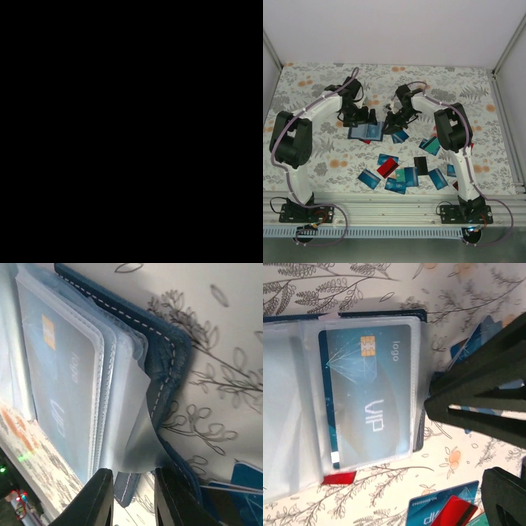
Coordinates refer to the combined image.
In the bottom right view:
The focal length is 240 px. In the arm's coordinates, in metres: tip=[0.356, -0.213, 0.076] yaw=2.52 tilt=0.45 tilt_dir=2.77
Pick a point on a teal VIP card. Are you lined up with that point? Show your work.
Teal VIP card: at (369, 392)
Where the gripper would land: (334, 427)
Offset right in the image ≈ 0.022 m
Offset up in the image ≈ 0.019 m
Image right, in the arm's axes = (cos(yaw), sin(yaw)) = (cos(2.52), sin(2.52)) = (-0.813, 0.582)
Image up, in the arm's axes = (-sin(yaw), cos(yaw)) = (-0.582, -0.813)
Move = offset right × image right + offset up × image up = 0.022 × (-0.813, 0.582) + 0.019 × (-0.582, -0.813) = (-0.029, -0.003) m
New position = tip + move = (0.356, -0.213) + (-0.029, -0.003) = (0.327, -0.216) m
Length of the move = √((-0.029)² + (-0.003)²) = 0.029 m
Lined up (within 0.02 m)? 0.029 ≥ 0.02, so no
